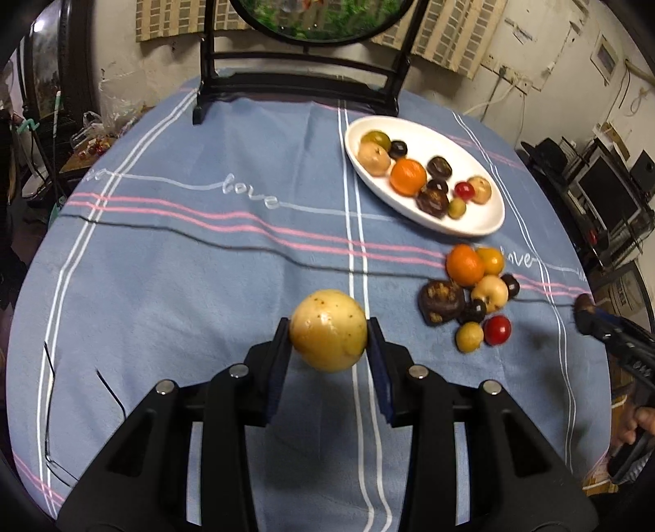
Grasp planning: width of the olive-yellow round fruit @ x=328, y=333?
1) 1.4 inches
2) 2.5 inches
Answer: 1) 1.4 inches
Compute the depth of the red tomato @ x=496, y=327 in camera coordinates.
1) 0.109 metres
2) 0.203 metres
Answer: 2) 0.203 metres
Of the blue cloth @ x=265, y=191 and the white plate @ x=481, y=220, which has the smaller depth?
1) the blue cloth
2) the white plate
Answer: 1) the blue cloth
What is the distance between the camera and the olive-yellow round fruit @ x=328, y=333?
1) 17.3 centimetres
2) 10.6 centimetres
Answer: 2) 10.6 centimetres
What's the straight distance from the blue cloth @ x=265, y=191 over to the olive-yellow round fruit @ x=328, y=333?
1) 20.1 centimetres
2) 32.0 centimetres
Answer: 1) 20.1 centimetres
